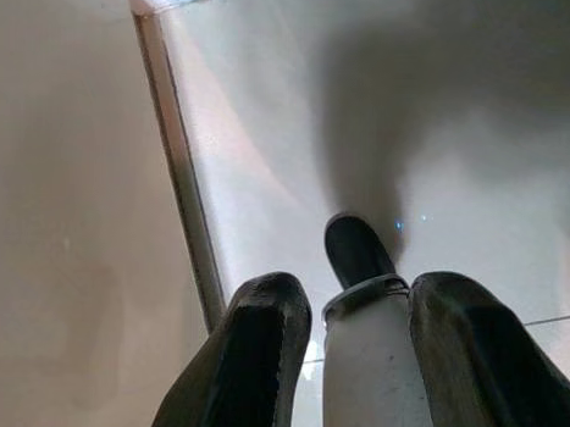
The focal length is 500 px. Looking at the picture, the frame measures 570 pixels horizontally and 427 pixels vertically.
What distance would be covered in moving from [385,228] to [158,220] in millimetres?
274

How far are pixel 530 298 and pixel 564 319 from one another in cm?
5.2

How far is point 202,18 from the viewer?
0.631m

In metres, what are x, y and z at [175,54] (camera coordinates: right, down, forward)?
(-0.135, -0.197, 0.641)

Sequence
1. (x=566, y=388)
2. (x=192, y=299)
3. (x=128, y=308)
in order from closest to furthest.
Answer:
(x=566, y=388) < (x=128, y=308) < (x=192, y=299)

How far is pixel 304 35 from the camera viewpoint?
2.008 ft

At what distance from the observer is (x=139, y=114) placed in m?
0.531

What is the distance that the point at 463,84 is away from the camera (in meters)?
0.586

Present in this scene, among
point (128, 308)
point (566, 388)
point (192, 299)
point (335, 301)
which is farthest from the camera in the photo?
point (192, 299)

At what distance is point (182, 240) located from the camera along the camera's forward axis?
1.883 feet

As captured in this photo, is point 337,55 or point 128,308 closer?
point 128,308

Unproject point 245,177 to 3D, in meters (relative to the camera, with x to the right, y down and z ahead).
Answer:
(-0.049, -0.045, 0.642)

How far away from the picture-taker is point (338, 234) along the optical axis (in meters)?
0.615

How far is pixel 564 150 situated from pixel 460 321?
596 millimetres

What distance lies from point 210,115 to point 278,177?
116 mm

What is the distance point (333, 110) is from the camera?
615 mm

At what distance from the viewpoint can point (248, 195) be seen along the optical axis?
2.114 ft

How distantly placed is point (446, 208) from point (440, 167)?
0.050 meters

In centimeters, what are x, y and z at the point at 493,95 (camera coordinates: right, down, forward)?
(24.8, -14.0, 58.2)

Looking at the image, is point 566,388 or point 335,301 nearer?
point 566,388

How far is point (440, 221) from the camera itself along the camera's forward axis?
60.8cm

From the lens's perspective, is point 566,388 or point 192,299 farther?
point 192,299

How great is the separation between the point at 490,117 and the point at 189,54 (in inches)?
14.76
